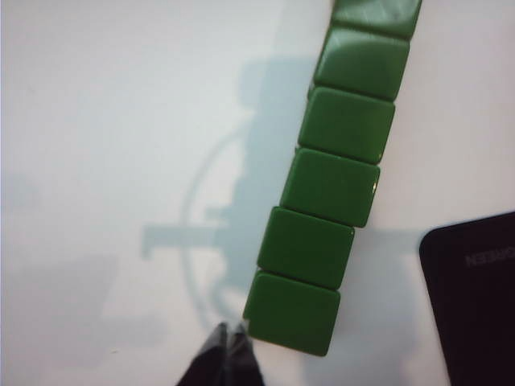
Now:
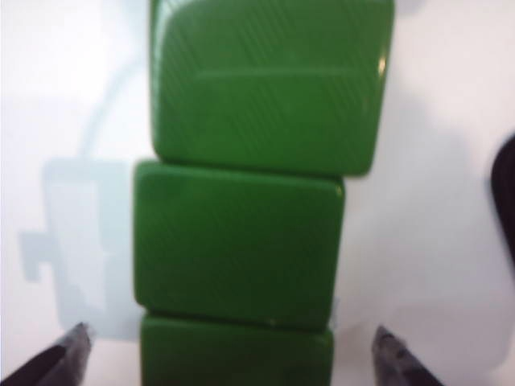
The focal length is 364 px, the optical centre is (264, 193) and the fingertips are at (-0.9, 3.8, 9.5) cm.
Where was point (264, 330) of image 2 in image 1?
[310, 285]
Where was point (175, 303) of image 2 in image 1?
[275, 267]
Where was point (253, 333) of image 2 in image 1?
[305, 286]
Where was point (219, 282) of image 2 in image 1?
[296, 260]
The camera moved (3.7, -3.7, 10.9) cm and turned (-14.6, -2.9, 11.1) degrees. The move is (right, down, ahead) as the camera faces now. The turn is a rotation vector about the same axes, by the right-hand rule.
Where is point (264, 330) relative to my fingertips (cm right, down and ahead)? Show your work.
Same point in image 1: (310, 285)
Lens distortion: small
With the camera's turn undone = (310, 285) rotated by (14.6, 2.9, -11.1) degrees = (335, 179)
Parallax in y = 179 - 330 = -151 px
Pixels from centre = 179 - 193 = -14 px
Depth = (focal length × move down - pixels from centre × move ahead) / parallax = (364 × (-3.7) - (-14) × 10.9) / (-151) = (-1346.8 - (-152.6)) / (-151) = -1194.2 / (-151) = 7.9 cm
Right of the camera = (x - centre x) × depth / focal length = (264 - 264) × 7.9 / 364 = 0.0 cm
Down from the camera = (y - centre y) × depth / focal length = (330 - 193) × 7.9 / 364 = 3.0 cm
Offset = (right, down, depth) - fingertips = (0.0, 3.0, 7.9) - (-0.9, 3.8, 9.5) = (0.9, -0.8, -1.6) cm
If I closed now, would that point be between the fingertips? maybe
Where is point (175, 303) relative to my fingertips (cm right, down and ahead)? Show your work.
Same point in image 1: (275, 267)
Lens distortion: small
With the camera's turn undone = (275, 267) rotated by (14.6, 2.9, -11.1) degrees = (298, 169)
Parallax in y = 169 - 303 = -134 px
Pixels from centre = 169 - 193 = -24 px
Depth = (focal length × move down - pixels from centre × move ahead) / parallax = (364 × (-3.7) - (-24) × 10.9) / (-134) = (-1346.8 - (-261.6)) / (-134) = -1085.2 / (-134) = 8.1 cm
Right of the camera = (x - centre x) × depth / focal length = (175 - 264) × 8.1 / 364 = -2.0 cm
Down from the camera = (y - centre y) × depth / focal length = (303 - 193) × 8.1 / 364 = 2.4 cm
Offset = (right, down, depth) - fingertips = (-2.0, 2.4, 8.1) - (-0.9, 3.8, 9.5) = (-1.1, -1.4, -1.4) cm
If I closed now, would that point be between the fingertips? no
